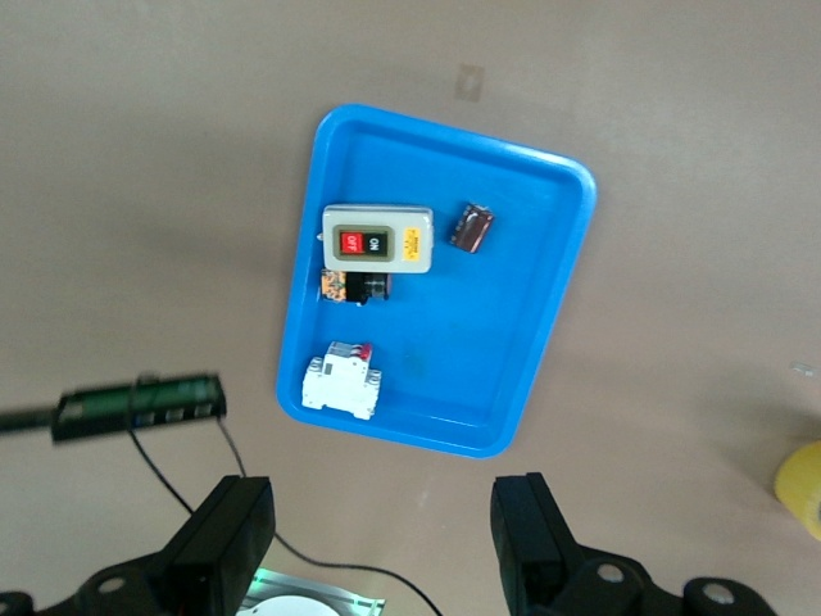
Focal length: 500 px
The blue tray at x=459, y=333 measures 0.264 meters across.
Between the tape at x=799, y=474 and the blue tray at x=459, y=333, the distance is 0.424 meters.
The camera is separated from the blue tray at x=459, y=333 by 0.537 meters.
